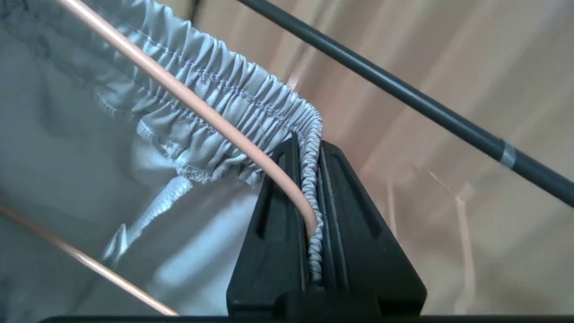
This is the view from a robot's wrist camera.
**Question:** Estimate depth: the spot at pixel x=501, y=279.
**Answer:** The spot at pixel x=501, y=279 sits about 25.0 in away.

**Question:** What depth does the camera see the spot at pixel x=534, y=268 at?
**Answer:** 23.5 in.

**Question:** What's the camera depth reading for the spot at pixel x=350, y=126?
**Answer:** Approximately 26.3 in.

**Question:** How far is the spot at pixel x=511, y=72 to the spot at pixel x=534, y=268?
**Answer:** It's about 16.2 in.

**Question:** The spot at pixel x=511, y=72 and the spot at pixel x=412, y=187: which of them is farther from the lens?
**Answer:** The spot at pixel x=412, y=187 sits farther back.

